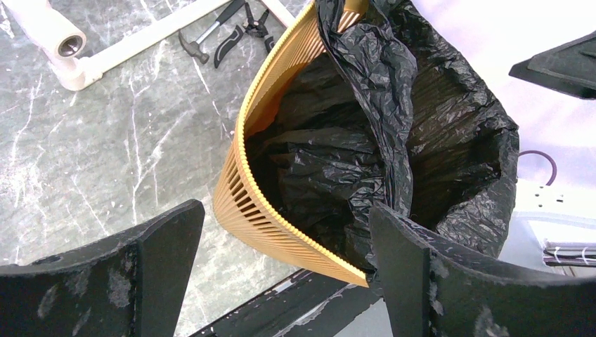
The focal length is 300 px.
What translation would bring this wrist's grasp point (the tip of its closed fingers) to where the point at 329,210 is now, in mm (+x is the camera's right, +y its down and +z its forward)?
(32, 14, 92)

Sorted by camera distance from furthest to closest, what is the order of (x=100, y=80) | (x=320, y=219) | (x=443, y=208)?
(x=100, y=80), (x=443, y=208), (x=320, y=219)

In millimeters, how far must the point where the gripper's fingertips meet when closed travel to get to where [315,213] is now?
111

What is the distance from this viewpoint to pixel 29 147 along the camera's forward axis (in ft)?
1.298

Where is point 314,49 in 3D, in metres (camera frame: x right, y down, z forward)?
(0.017, -0.118, 0.296)

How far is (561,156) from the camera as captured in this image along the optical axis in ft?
2.218

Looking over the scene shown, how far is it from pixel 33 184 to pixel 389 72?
45.1 cm

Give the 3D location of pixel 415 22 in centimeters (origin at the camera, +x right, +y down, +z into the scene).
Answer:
(11.4, -14.2, 28.8)

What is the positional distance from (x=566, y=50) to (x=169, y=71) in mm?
504

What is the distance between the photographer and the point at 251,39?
0.570m

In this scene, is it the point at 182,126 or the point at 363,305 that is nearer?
the point at 182,126

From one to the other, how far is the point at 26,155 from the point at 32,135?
28mm

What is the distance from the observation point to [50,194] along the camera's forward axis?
15.46 inches

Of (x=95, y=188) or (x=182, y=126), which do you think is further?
(x=182, y=126)

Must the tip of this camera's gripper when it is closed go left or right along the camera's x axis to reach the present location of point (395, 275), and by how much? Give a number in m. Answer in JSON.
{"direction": "right", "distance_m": 0.041}

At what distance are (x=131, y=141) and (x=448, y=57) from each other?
0.429 m

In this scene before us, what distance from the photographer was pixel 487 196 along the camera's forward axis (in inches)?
10.40

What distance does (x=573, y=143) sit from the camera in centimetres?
64.8

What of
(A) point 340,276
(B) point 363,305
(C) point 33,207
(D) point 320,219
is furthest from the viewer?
(B) point 363,305

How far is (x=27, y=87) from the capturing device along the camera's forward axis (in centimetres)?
41.1

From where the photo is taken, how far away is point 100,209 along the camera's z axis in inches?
16.18

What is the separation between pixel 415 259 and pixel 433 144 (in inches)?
10.96

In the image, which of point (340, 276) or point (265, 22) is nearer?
point (340, 276)

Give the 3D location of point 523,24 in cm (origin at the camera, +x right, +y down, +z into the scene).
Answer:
(48.7, -31.5, 64.6)

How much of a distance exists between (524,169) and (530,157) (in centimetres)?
3.5

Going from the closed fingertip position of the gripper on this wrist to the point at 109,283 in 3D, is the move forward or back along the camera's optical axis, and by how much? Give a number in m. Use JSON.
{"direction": "back", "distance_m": 0.074}

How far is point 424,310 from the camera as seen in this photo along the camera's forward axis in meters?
0.084
